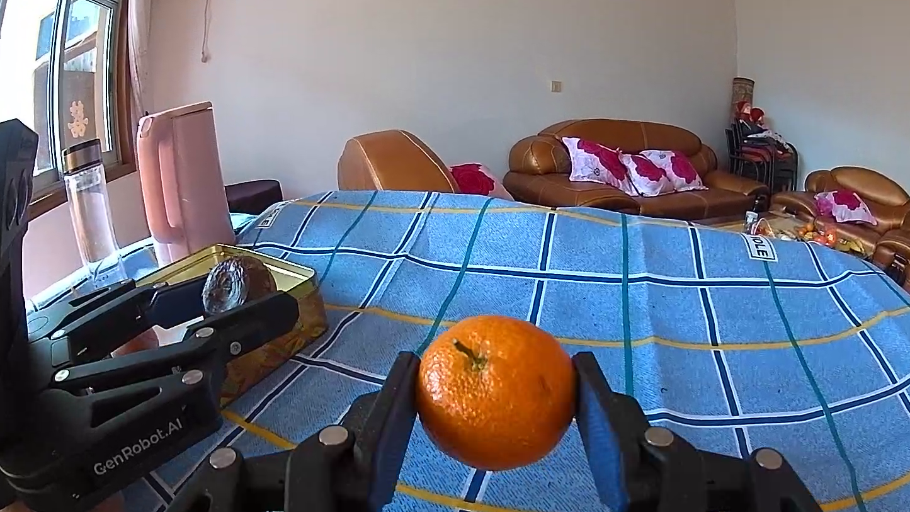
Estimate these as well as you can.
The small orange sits 9 cm from the camera.
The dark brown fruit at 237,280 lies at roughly 14 cm from the camera.
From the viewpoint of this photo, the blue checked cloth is 26 cm away.
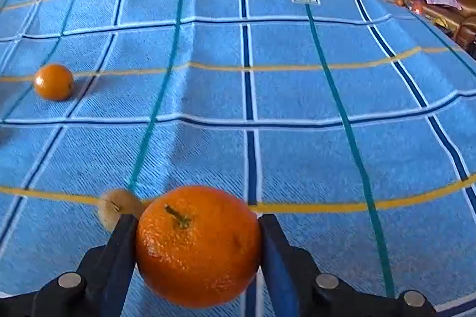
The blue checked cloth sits 23 cm from the camera.
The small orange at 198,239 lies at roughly 9 cm from the camera.
